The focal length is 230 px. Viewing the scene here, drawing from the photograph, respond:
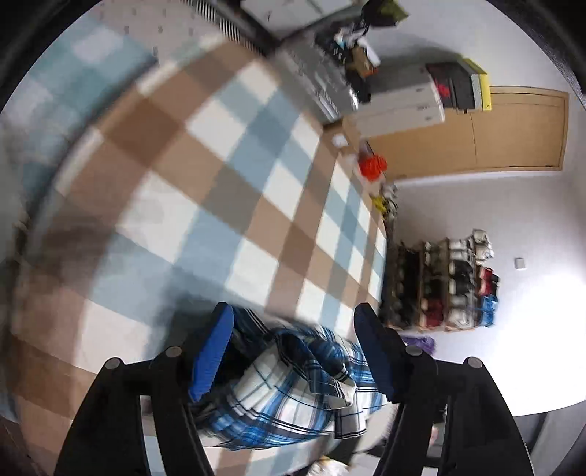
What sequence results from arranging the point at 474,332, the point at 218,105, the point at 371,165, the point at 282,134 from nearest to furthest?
1. the point at 218,105
2. the point at 282,134
3. the point at 474,332
4. the point at 371,165

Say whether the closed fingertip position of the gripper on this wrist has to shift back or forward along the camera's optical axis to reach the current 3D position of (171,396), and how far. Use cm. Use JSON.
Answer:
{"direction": "back", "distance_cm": 7.8}

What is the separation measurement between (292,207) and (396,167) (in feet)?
6.415

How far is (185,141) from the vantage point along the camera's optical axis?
7.41 inches

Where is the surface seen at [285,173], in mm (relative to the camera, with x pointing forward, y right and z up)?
(298, -9, 105)

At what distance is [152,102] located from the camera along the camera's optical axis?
15.5cm

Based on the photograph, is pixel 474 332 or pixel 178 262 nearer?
pixel 178 262

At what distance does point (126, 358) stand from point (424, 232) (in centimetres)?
201.4

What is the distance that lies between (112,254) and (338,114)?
1.089m

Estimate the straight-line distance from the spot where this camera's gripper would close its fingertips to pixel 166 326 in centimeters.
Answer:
12.2

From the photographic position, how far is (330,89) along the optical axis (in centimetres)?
81.2

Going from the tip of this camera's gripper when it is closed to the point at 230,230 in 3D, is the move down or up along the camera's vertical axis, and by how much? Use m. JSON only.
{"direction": "up", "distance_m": 0.055}

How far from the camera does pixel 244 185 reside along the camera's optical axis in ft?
0.798

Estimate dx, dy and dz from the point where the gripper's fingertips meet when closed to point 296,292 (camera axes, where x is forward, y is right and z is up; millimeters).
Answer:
(169, 6, -22)

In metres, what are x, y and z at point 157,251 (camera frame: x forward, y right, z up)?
(0.169, -0.115, -0.001)

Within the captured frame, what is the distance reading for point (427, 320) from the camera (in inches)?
47.38

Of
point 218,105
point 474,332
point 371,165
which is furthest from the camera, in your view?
point 371,165

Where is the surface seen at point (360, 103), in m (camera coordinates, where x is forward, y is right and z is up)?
(0.876, 0.320, 0.690)

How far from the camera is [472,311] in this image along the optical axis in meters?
1.022

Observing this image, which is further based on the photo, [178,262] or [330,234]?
[330,234]

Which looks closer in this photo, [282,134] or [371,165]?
[282,134]

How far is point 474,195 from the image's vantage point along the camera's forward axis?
1495 millimetres

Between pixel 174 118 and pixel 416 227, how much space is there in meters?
1.981

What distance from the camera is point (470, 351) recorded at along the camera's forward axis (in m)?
1.065

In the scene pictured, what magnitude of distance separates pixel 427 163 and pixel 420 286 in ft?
3.738

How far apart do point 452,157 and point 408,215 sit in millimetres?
690

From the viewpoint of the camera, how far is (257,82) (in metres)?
0.261
